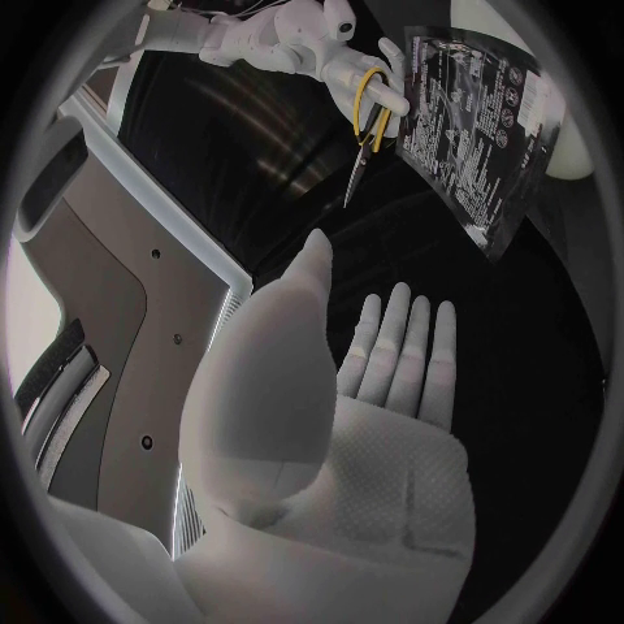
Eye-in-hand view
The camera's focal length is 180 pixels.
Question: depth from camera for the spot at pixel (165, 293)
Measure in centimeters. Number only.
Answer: 107.1

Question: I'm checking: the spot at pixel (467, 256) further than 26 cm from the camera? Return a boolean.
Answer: true

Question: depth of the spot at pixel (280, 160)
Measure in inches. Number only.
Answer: 39.6

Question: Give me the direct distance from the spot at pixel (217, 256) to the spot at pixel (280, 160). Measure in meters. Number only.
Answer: 0.930

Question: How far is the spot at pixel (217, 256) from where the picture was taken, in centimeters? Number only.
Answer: 149.3

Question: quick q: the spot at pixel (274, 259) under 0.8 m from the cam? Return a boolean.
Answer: false

